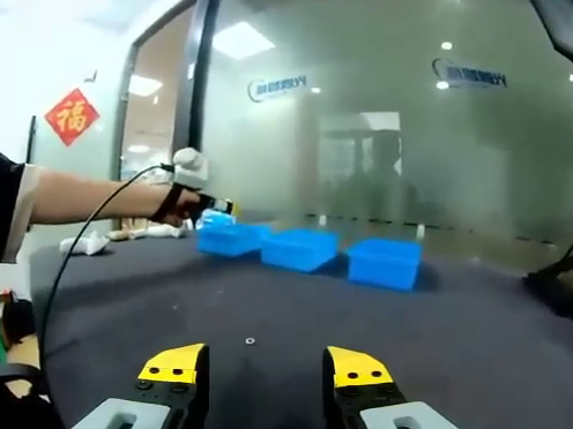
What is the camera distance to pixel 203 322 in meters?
0.233

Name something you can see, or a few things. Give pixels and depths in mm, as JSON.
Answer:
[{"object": "lone washer", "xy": [250, 341], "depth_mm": 204}, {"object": "tabletop", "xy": [440, 341], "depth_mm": 192}]

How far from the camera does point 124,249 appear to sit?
51.2cm

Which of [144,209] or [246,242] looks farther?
[246,242]

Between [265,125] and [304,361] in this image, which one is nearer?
[304,361]

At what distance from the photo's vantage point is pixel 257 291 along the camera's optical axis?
1.090 feet

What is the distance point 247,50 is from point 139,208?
828mm

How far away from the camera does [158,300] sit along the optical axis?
269mm

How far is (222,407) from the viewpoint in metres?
0.119

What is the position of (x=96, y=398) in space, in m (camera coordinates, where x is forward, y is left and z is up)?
(0.092, 0.129, -0.125)

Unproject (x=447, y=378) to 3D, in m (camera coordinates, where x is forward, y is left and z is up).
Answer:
(0.134, -0.138, -0.130)

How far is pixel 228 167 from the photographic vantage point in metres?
0.921

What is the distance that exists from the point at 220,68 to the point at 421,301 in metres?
1.101

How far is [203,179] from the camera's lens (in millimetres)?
456

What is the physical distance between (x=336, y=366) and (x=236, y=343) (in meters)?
0.149

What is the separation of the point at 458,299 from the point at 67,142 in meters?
2.054

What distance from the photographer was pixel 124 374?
0.417ft

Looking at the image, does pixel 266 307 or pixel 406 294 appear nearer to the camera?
pixel 266 307
